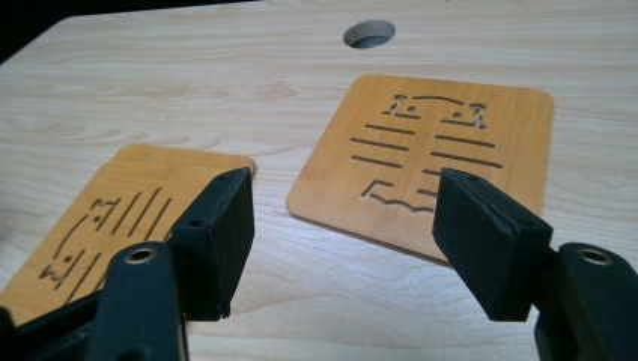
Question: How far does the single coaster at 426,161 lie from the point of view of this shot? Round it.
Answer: approximately 21 centimeters

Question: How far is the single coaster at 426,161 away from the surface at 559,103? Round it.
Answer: approximately 10 centimeters

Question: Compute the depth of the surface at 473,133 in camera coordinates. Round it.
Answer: approximately 21 centimeters

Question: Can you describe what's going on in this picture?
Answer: Two flat wooden pieces with rounded corners and cut-out line designs lie on a pale wood-grain table. Dark gripper fingers reach in from the bottom of the view, and there is a round hole in the tabletop near the back.

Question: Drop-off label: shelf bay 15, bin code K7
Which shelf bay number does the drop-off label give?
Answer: The label gives shelf bay 15.

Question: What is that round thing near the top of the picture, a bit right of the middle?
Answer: A hole in the tabletop

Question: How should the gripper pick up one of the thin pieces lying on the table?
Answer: Slide a fingertip under one edge to lift it, then grip it lightly by its sides.

